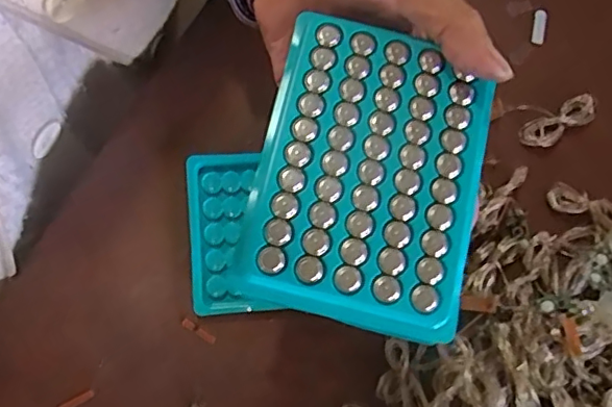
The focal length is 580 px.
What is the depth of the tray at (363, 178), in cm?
24.7
